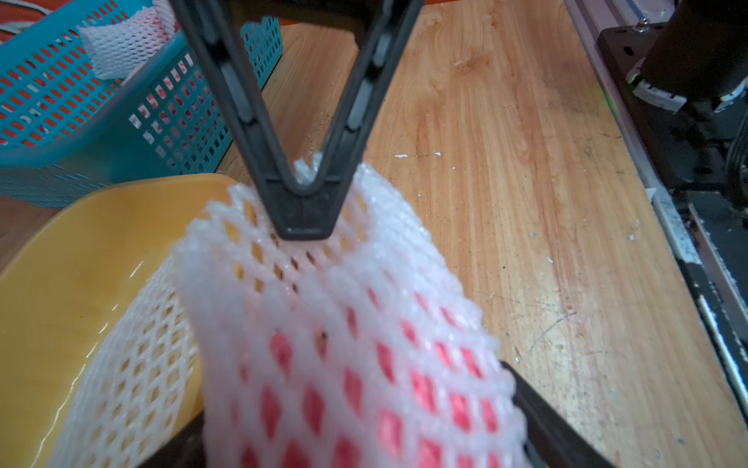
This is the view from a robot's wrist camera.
**Question:** distance from fingertips to the yellow tray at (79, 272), in inches?
**Answer:** 9.2 inches

